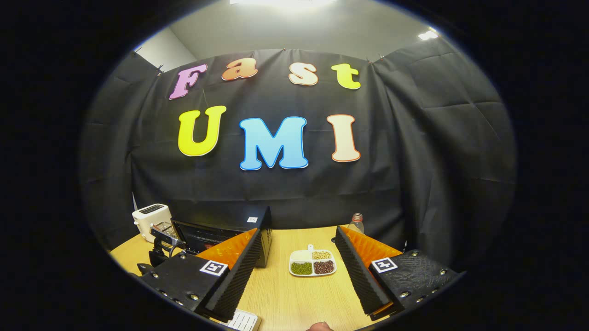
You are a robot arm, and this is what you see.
[request] Please tell me the depth of the surface at (x=392, y=244) as seen from the camera. Give it in centimetres.
[reply] It's about 62.5 cm away.
[request] From this vantage point, how far off is the surface at (x=285, y=100) (centimetres)?
[reply] I'd say 71.7 cm.
[request] Could you estimate how far the surface at (x=248, y=78) is from the camera (centimetres)?
[reply] Around 69.8 cm.
[request] how far is the surface at (x=285, y=100) from the surface at (x=237, y=200) in real life
Give it in centimetres.
[reply] approx 64.3 cm
[request] What distance is the surface at (x=205, y=182) from the camera at (centimetres)?
[reply] The surface at (x=205, y=182) sits about 66.9 cm away.
[request] Estimate depth: the surface at (x=310, y=126). Give it in centimetres.
[reply] 72.2 cm.
[request] Tell me the distance from the viewpoint to the surface at (x=397, y=98). Give it in centimetres.
[reply] Its depth is about 71.7 cm.
[request] How far away from the viewer does the surface at (x=237, y=200) sit (centimetres)?
[reply] Estimated at 68.1 cm.
